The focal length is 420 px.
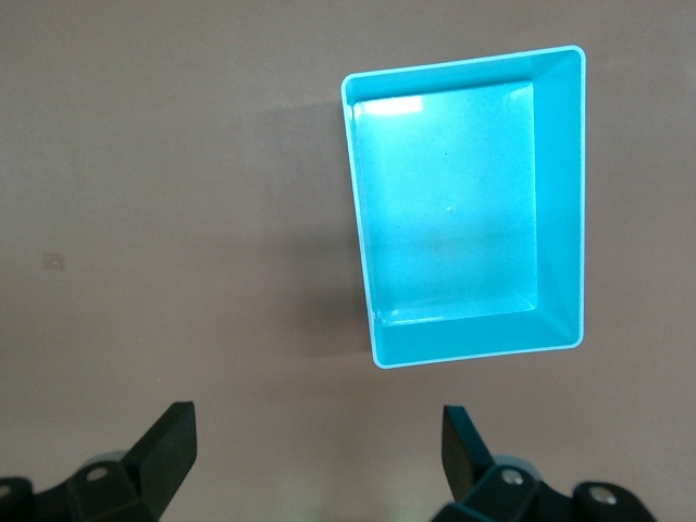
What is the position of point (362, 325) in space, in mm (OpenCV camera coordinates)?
(16, 87, 580)

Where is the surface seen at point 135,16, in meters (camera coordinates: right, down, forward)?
(-0.252, -0.288, 0.487)

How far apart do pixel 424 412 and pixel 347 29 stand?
1.703ft

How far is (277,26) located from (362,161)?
0.604 ft

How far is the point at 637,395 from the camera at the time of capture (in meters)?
0.603

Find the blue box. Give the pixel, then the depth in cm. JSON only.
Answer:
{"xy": [560, 195], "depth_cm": 46.7}

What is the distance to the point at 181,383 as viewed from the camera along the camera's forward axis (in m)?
0.605

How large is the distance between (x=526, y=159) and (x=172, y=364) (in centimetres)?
55.3

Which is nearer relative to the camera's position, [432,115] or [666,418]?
[432,115]

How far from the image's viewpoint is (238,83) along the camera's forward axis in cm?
50.5

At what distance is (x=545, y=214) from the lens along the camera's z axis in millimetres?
511

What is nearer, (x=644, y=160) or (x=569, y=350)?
(x=644, y=160)

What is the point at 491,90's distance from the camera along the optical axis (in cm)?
50.2

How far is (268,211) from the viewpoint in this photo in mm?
543

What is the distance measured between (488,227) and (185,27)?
0.442 metres

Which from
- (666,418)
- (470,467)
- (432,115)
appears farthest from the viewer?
(666,418)

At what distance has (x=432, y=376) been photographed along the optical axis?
0.599 meters

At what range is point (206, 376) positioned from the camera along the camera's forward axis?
0.602 meters
